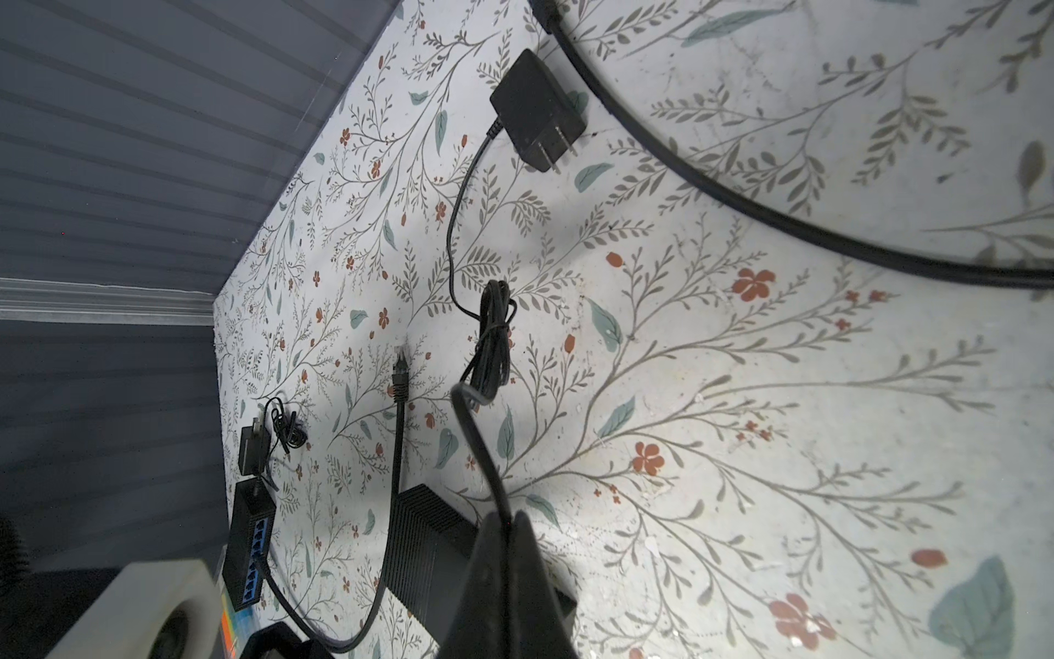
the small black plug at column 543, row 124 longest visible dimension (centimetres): 5
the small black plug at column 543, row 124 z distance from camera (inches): 8
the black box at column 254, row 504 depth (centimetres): 44
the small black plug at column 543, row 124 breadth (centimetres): 4
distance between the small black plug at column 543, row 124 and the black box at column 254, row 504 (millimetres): 502
